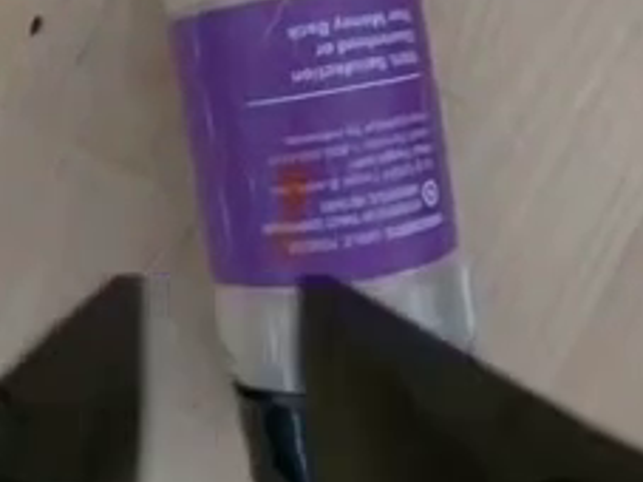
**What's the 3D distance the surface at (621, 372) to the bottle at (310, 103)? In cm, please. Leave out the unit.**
10.8

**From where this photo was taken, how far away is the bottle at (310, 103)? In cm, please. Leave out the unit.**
14.9

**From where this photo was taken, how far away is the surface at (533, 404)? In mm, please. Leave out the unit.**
78

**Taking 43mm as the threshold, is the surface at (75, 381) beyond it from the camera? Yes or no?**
Yes.

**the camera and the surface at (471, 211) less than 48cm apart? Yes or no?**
Yes.

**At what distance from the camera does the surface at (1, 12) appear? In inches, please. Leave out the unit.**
7.0

